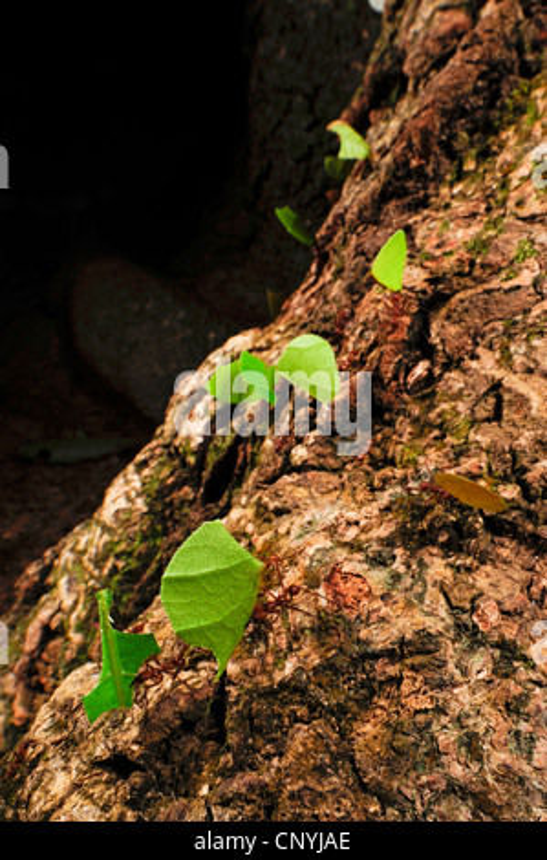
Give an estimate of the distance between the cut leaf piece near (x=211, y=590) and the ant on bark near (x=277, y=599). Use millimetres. approximately 11 mm
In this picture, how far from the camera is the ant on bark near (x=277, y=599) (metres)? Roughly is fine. approximately 0.08 m
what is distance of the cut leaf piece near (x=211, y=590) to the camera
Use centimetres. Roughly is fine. approximately 8 cm
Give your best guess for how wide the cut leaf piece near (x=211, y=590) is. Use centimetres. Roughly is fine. approximately 1 cm
